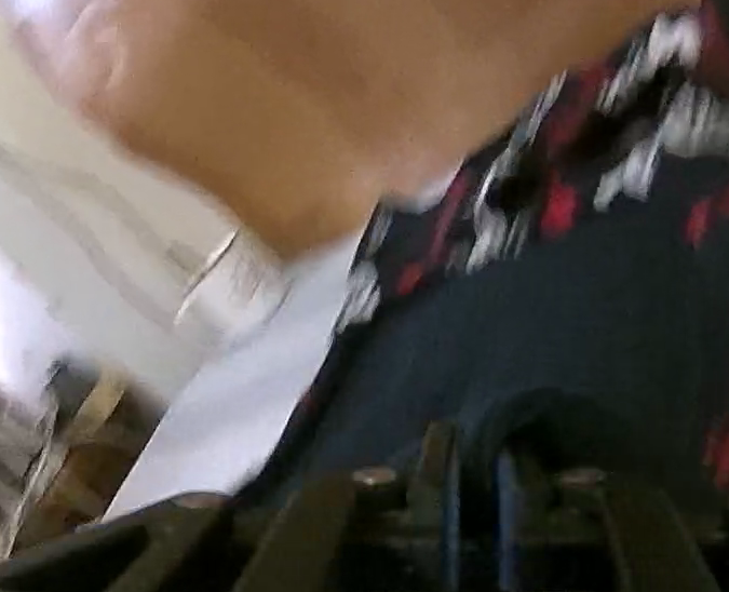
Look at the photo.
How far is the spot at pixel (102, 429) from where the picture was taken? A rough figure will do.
98 cm
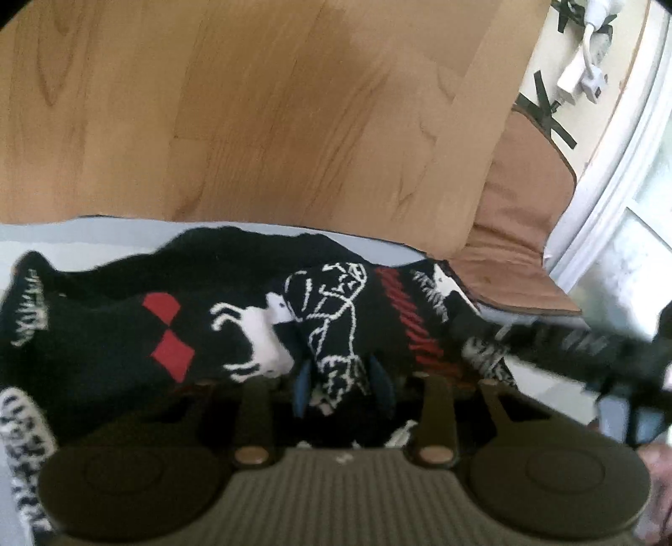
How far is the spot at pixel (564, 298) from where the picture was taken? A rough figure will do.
46 cm
